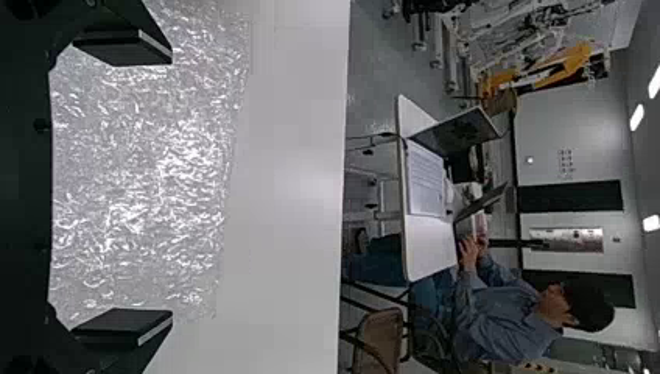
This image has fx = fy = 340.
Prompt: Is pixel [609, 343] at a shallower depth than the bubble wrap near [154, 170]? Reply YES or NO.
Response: NO

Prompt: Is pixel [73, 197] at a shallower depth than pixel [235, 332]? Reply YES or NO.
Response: YES

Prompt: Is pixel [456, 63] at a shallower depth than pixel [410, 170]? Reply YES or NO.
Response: NO

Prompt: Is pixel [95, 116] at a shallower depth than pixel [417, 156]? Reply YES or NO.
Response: YES

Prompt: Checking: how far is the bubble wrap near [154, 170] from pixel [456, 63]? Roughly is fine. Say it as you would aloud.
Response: four hundred eighty-eight centimetres

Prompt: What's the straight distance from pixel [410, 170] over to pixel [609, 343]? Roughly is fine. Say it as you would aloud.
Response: seven hundred seventy-four centimetres

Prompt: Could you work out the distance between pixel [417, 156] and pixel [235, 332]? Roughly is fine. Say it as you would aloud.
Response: ninety centimetres

